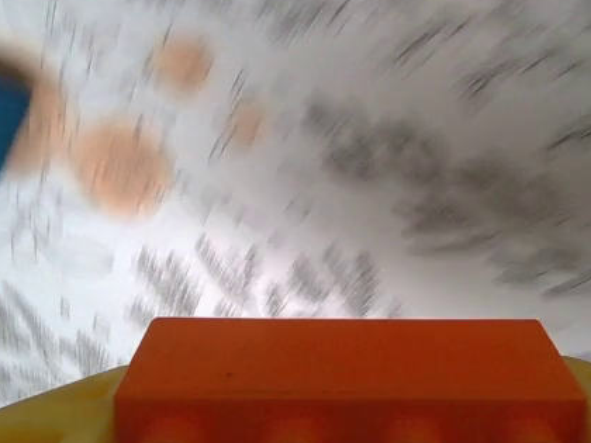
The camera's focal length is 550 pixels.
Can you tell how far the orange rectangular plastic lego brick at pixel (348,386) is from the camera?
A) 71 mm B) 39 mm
A
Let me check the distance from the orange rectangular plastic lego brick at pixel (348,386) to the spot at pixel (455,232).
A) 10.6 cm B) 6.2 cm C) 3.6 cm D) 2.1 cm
A
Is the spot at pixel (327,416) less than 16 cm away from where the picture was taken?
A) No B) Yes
B
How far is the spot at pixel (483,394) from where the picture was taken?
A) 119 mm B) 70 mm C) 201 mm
B
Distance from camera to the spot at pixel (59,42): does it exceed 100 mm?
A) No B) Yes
B
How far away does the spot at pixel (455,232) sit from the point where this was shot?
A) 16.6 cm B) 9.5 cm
A
